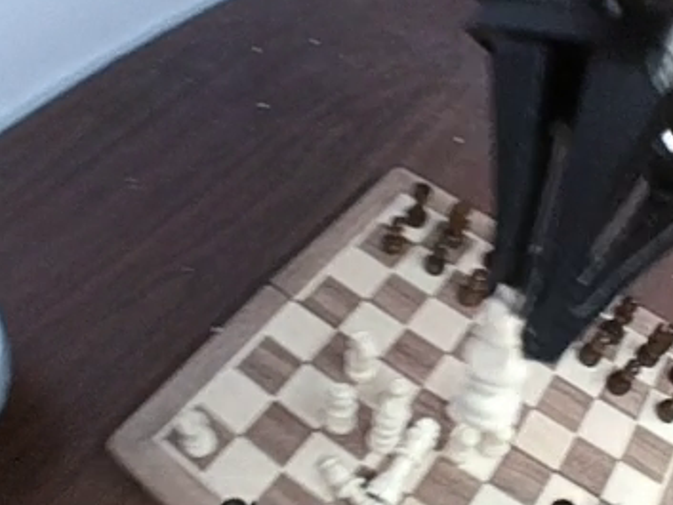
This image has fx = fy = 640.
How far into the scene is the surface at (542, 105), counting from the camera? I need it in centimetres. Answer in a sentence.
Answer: The surface at (542, 105) lies at roughly 15.3 cm from the camera.
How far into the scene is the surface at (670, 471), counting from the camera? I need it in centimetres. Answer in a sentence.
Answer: The surface at (670, 471) lies at roughly 33.3 cm from the camera.
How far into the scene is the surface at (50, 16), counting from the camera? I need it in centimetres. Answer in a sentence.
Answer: The surface at (50, 16) lies at roughly 52.7 cm from the camera.
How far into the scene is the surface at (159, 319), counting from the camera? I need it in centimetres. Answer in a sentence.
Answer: The surface at (159, 319) lies at roughly 41.3 cm from the camera.
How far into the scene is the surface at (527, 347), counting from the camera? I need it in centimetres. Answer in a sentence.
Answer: The surface at (527, 347) lies at roughly 15.6 cm from the camera.
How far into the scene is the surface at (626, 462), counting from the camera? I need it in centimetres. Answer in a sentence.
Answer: The surface at (626, 462) lies at roughly 33.8 cm from the camera.
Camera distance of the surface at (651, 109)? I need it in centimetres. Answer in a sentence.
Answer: The z-distance from the camera to the surface at (651, 109) is 12.3 cm.
